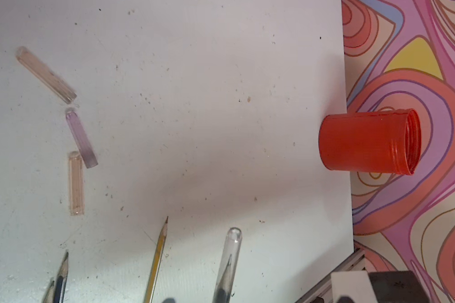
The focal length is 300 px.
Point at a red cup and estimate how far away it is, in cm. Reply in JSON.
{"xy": [368, 142], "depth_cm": 51.0}
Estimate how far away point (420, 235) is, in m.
0.63
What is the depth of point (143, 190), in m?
0.31
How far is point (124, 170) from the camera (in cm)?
29.7
